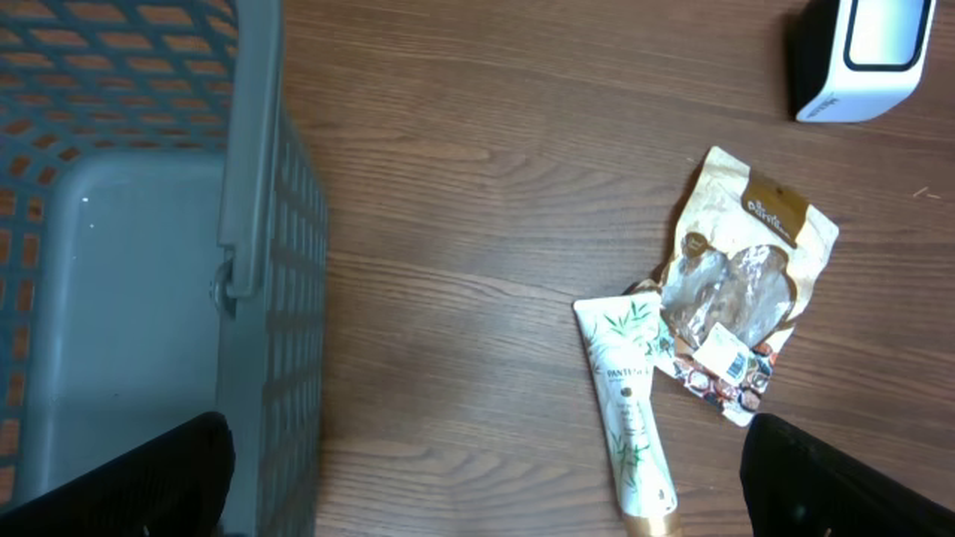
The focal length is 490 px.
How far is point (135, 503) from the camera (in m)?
0.070
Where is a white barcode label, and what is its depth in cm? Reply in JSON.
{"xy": [724, 352], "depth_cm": 43.5}
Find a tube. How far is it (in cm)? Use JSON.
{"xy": [628, 340], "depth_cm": 43.0}
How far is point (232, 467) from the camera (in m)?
0.095
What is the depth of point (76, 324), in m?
0.426
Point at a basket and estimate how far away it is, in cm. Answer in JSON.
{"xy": [164, 215], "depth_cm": 44.0}
